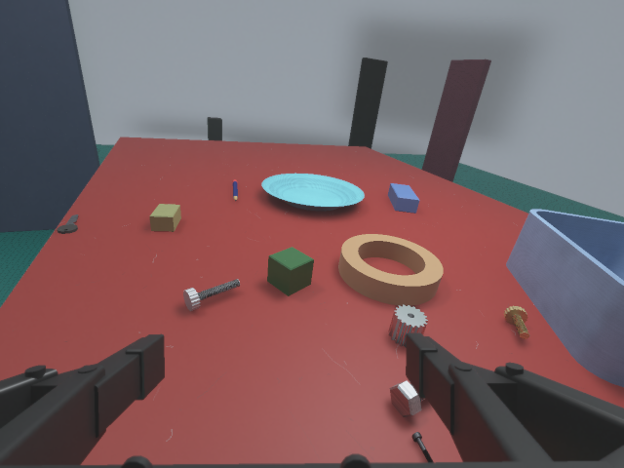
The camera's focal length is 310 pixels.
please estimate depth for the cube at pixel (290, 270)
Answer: 0.289 m
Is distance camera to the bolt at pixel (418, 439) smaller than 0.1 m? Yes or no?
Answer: no
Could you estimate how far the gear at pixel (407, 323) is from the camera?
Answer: 0.251 m
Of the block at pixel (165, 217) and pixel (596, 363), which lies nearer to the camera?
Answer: pixel (596, 363)
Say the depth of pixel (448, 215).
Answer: 0.567 m
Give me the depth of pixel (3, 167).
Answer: 1.661 m
